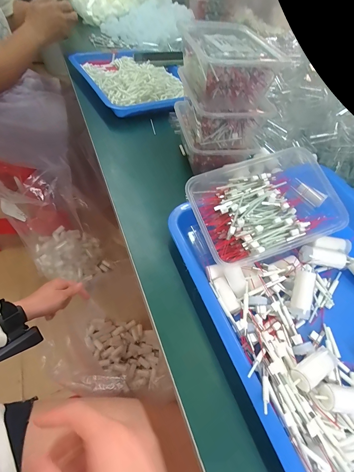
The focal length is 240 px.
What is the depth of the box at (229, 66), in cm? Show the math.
Edges: (183, 62), (290, 62)
Real span ≈ 16.4 cm
Span in pixels = 290 - 183 = 107 px
Depth = focal length × real span / span in pixels = 240 × 16.4 / 107 = 36.8 cm
